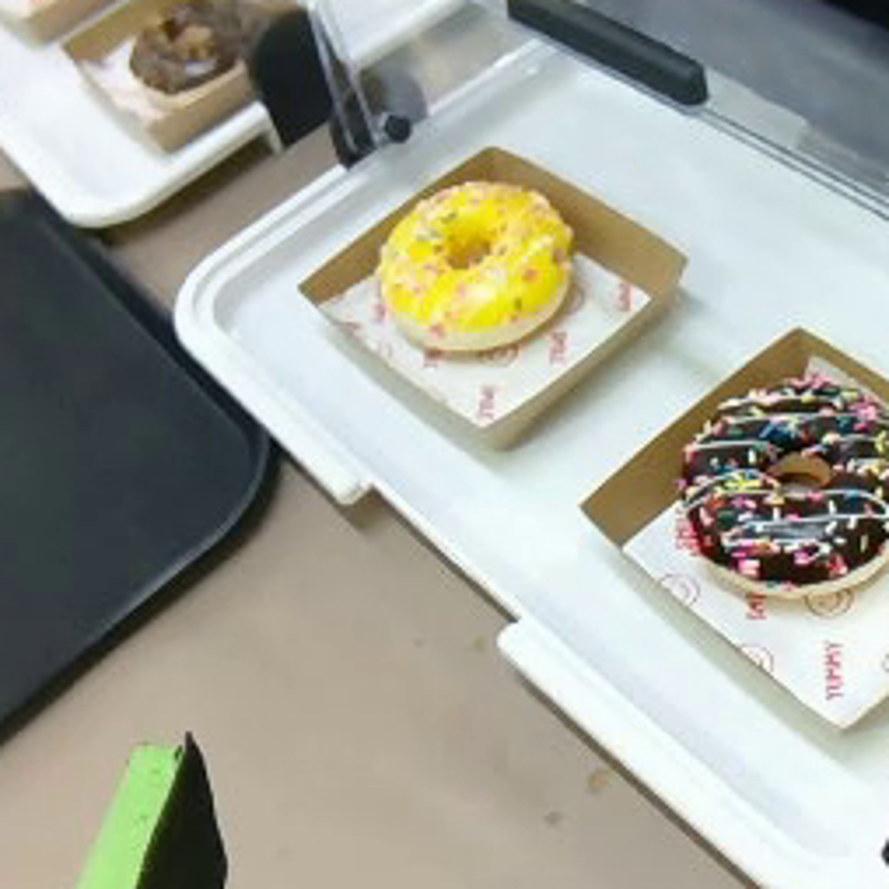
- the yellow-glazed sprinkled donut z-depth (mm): 578
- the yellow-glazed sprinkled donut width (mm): 92
